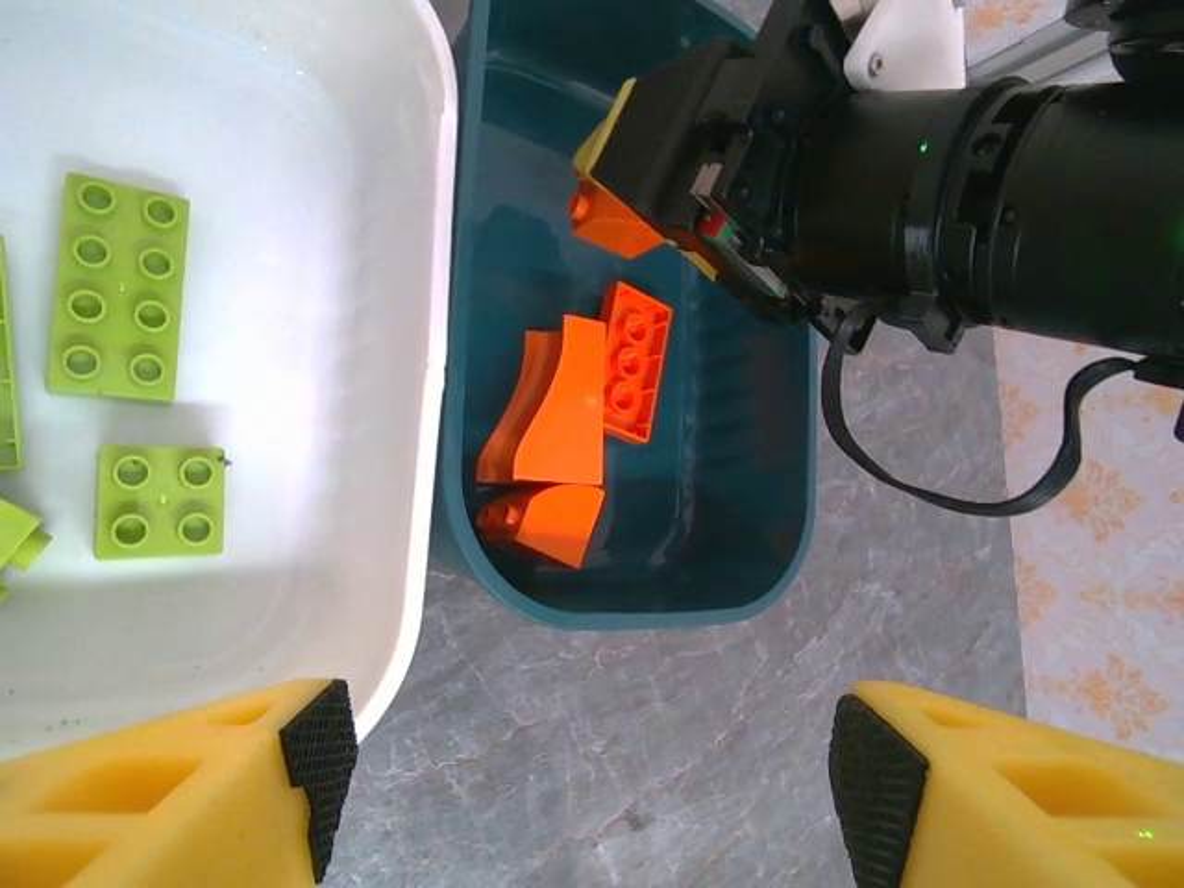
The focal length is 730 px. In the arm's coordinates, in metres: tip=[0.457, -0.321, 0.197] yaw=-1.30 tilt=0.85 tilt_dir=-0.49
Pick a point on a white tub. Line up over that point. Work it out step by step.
White tub: pixel (278, 111)
Spot straight below the gripper: (263, 611)
Error right in the picture ≈ -0.003 m
Error up in the picture ≈ 0.170 m
Picture right, in the arm's axes = (cos(yaw), sin(yaw)) = (cos(-1.30), sin(-1.30)) = (0.267, -0.964)
Picture up, in the arm's axes = (-sin(yaw), cos(yaw)) = (0.964, 0.267)
Move = error right × picture right + error up × picture up = -0.003 × (0.267, -0.964) + 0.170 × (0.964, 0.267) = (0.163, 0.048) m
Target = tip + move = (0.457, -0.321) + (0.163, 0.048) = (0.620, -0.273) m
Length of the move = √(0.163² + 0.048²) = 0.170 m
Already lined up (within 0.02 m)? 0.170 ≥ 0.02, so no
